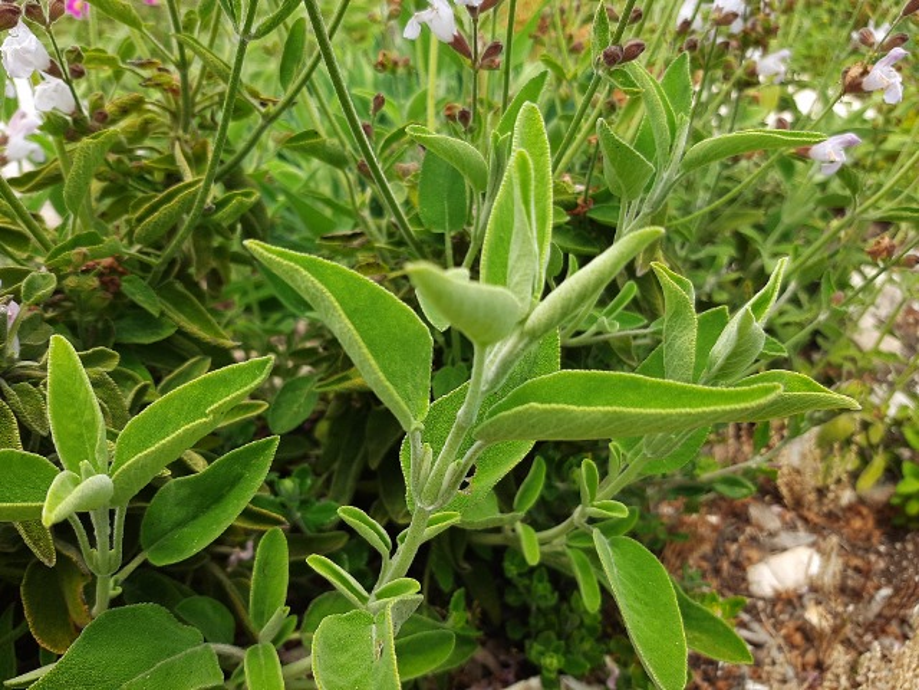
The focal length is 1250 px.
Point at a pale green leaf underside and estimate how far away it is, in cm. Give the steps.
Location: (641, 406)
Opposite edges: (486, 417), (850, 400)
Span in the image = √((850 - 486)² + (417 - 400)²) = 364 px
True span ≈ 8.5 cm
Distance from the camera = focal length × true span / span in the image = 1250 × 8.5 / 364 = 29.2 cm
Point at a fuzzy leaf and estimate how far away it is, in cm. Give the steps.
Location: (364, 328)
Opposite edges: (252, 240), (428, 403)
Span in the image = √((428 - 252)² + (403 - 240)²) = 240 px
True span ≈ 5.8 cm
Distance from the camera = focal length × true span / span in the image = 1250 × 5.8 / 240 = 30.2 cm
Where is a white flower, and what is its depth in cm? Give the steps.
Location: (886, 76)
Opposite edges: (885, 102), (893, 48)
Span in the image = √((893 - 885)² + (102 - 48)²) = 55 px
True span ≈ 2.1 cm
Distance from the camera = focal length × true span / span in the image = 1250 × 2.1 / 55 = 47.7 cm
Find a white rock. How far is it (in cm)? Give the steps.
Location: (784, 572)
Opposite edges: (750, 585), (819, 558)
Span in the image = √((819 - 750)² + (585 - 558)²) = 74 px
True span ≈ 3.8 cm
Distance from the camera = focal length × true span / span in the image = 1250 × 3.8 / 74 = 64.2 cm
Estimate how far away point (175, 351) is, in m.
0.493
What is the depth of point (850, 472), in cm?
71.5
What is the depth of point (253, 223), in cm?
52.8
